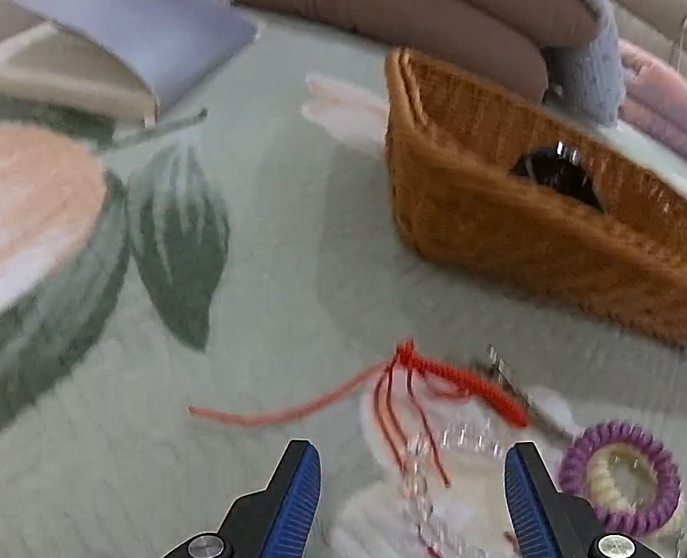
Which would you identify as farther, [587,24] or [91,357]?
[587,24]

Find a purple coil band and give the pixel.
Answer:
(625, 485)

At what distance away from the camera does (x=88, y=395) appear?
132 mm

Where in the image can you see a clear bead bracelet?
(451, 537)

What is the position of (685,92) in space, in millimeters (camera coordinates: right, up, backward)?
(944, 570, -1073)

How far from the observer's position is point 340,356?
176mm

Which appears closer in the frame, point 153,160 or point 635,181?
point 153,160

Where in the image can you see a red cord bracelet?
(427,375)

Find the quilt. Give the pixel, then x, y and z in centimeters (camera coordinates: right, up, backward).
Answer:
[32, 458], at (-9.0, -4.6, -11.1)

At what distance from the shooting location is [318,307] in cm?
19.2

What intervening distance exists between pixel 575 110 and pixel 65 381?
89.9 centimetres

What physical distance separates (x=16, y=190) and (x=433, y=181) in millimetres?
189

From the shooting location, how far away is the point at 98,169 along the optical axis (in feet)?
0.703

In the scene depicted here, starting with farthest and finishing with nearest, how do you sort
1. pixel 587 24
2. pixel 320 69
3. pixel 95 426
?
pixel 587 24 → pixel 320 69 → pixel 95 426

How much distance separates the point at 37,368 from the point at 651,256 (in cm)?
25.4

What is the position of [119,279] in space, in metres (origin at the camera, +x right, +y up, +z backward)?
(-0.084, 0.002, -0.170)

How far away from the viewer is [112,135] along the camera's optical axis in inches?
9.46

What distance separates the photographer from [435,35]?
603 millimetres

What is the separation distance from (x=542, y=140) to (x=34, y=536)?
1.243 ft

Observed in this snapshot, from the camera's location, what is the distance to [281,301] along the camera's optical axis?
18.8 cm

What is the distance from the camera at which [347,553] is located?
120 millimetres
